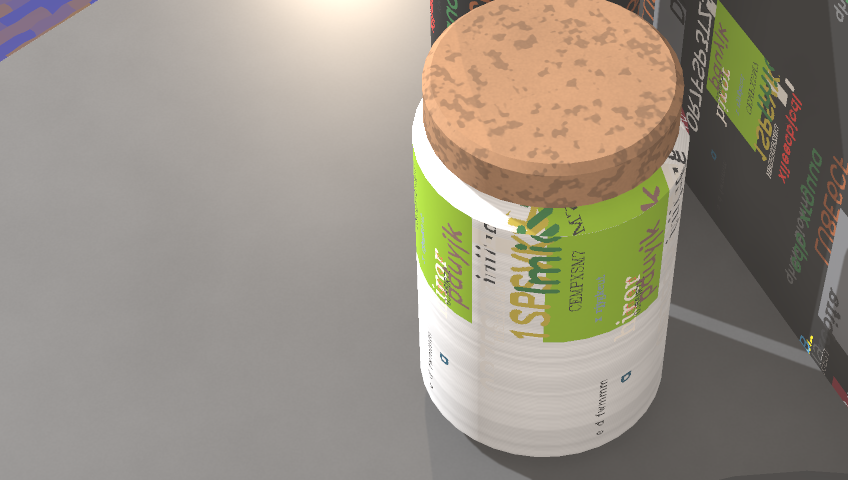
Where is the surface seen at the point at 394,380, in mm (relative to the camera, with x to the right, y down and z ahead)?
(-8, 40, 557)

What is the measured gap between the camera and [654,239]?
48.0 centimetres

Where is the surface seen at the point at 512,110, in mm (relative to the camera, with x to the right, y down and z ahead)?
(21, -30, 462)

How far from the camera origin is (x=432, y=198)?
478mm

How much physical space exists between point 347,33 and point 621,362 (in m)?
0.189

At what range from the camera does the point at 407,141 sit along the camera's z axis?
618 millimetres

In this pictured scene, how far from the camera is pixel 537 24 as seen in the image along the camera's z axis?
0.481 meters

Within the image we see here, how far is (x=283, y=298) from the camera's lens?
1.895 ft

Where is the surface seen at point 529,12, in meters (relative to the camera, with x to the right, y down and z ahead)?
(0.026, -0.056, 0.484)

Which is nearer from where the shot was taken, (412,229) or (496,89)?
(496,89)

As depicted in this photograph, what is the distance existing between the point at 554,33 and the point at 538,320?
0.071 meters

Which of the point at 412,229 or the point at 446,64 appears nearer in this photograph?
the point at 446,64

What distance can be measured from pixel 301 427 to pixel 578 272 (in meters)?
0.111

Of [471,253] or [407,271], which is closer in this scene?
[471,253]

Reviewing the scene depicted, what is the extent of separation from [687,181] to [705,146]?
2.4 cm

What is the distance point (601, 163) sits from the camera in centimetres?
45.2

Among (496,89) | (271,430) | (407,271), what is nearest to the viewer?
(496,89)

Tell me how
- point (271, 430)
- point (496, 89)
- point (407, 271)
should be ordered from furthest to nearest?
point (407, 271) → point (271, 430) → point (496, 89)

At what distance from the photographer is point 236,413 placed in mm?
551

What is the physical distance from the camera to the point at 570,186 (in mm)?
454

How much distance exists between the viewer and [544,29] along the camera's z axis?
480mm

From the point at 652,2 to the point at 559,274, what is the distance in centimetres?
13.9

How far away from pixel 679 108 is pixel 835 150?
0.061 m
